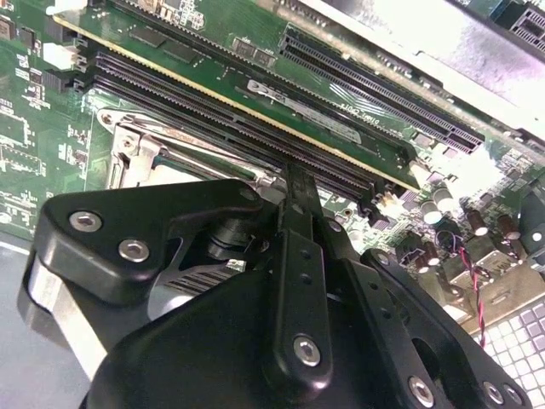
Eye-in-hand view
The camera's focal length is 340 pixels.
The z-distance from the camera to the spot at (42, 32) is 5.3 in.
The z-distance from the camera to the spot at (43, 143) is 6.7 in.
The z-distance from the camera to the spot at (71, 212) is 2.8 in.
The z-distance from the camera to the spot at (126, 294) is 2.7 in.
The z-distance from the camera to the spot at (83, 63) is 5.1 in.
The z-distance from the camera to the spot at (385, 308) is 3.3 in.
